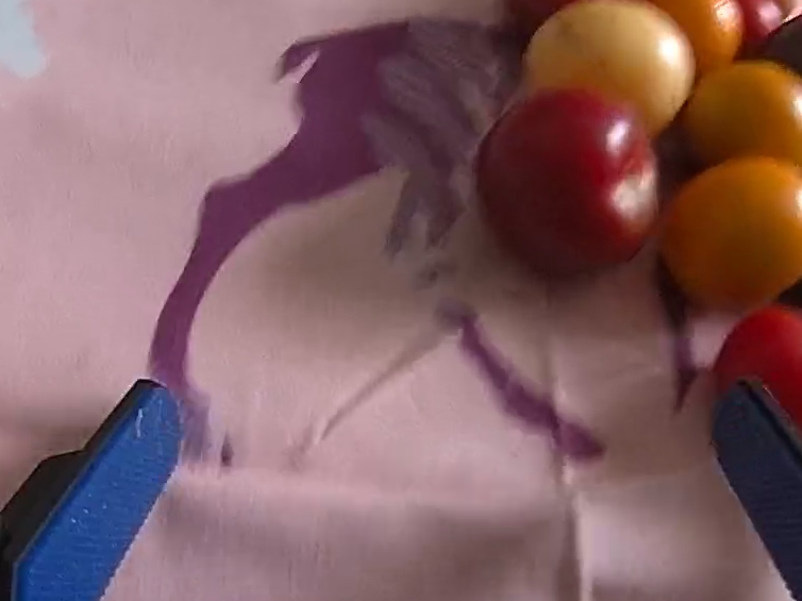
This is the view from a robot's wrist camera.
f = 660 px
Taking x as the pixel column, increasing rightward, which object would argmax over x return: the red fruit at column 565, row 173 or the small red tomato at column 778, row 347? Answer: the small red tomato
Looking from the camera, where would a wedge on the red fruit at column 565, row 173 stop it from drifting sideways into the small red tomato at column 778, row 347, left or right? Answer: right
